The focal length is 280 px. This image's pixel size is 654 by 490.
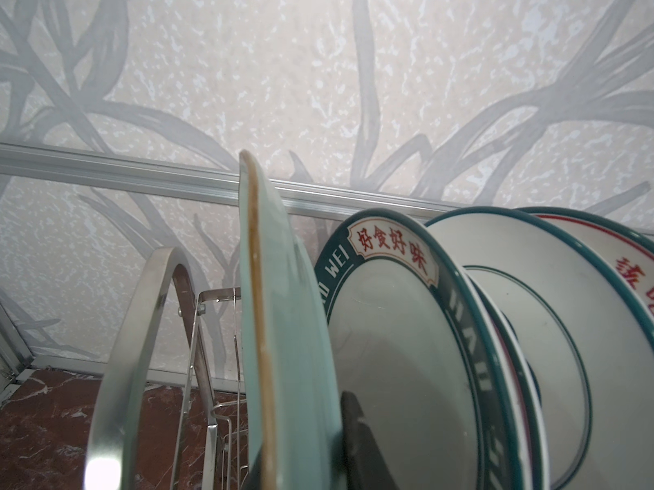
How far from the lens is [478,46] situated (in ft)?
0.923

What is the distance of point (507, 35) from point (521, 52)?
0.071 feet

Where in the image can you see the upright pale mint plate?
(272,297)

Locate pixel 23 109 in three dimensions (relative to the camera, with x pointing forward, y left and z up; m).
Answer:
(0.312, 0.360, 0.151)

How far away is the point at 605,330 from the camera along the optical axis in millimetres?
127

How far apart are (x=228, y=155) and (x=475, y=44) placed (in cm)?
28.7

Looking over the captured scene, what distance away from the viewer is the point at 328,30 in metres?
0.276

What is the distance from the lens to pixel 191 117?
0.316m

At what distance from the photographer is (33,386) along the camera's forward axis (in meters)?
0.468

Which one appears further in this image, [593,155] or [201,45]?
[593,155]

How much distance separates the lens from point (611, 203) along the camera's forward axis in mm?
360

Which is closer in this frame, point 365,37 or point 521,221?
point 521,221

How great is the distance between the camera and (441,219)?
0.696 ft

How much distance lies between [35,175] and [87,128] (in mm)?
77

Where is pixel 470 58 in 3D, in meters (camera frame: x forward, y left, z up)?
(0.286, -0.144, 0.175)

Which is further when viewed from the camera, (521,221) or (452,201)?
(452,201)

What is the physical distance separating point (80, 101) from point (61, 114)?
0.033 metres

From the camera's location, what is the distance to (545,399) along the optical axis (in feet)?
0.501
